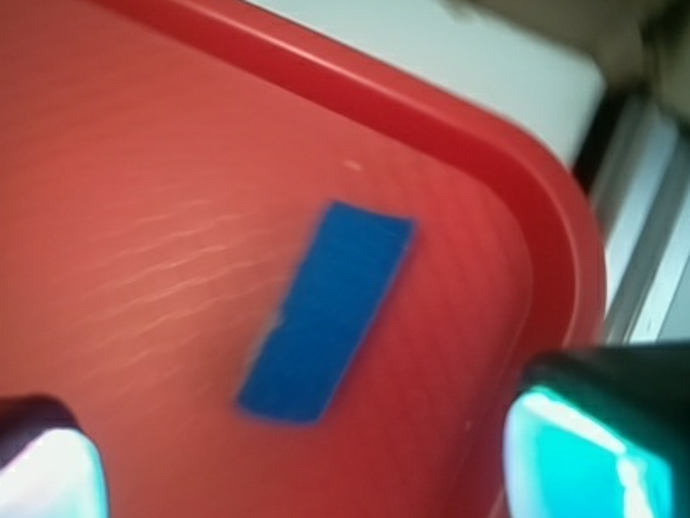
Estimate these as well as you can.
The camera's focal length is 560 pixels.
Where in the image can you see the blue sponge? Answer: (325, 314)
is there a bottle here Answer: no
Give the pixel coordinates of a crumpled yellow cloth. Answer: I can't answer that: there isn't a crumpled yellow cloth in the photo.
